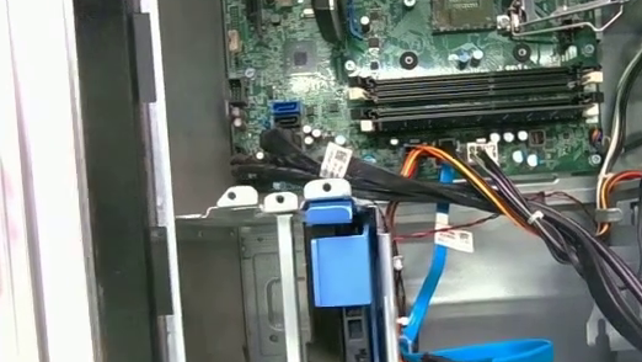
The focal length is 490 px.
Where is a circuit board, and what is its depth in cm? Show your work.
Pixel: (423, 9)
Edge pixels: (228, 58), (599, 58)
Span in pixels = 599 − 228 = 371 px
Real span ≈ 24.6 cm
Distance from the camera = focal length × real span / span in pixels = 490 × 24.6 / 371 = 32.5 cm
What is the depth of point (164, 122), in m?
0.173
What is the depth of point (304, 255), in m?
0.193
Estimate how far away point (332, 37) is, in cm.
29.1
